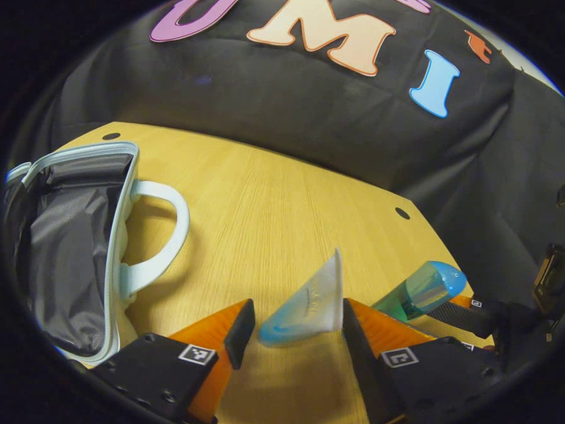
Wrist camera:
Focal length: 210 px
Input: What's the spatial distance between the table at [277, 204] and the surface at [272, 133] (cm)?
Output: 27.6 cm.
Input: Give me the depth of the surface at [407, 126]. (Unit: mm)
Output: 465 mm.
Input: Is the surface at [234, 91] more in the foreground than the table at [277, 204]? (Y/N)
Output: N.
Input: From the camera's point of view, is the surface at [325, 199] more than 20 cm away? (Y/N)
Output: Y.
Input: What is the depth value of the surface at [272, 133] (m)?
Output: 0.508 m.
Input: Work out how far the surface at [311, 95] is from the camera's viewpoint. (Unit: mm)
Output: 430 mm.
